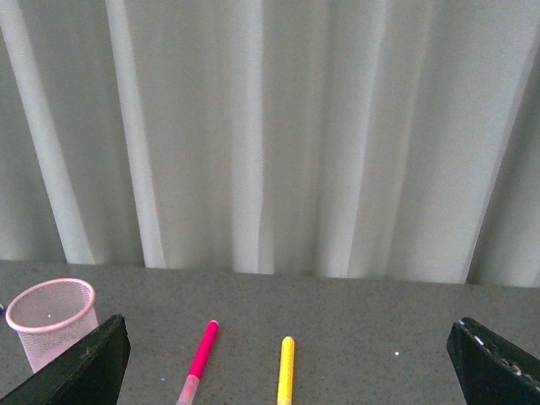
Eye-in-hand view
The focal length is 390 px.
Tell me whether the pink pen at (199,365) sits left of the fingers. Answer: Yes.
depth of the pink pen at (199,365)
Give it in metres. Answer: 0.458 meters.
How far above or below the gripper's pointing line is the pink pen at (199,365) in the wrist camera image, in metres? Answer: Down 0.286 meters.
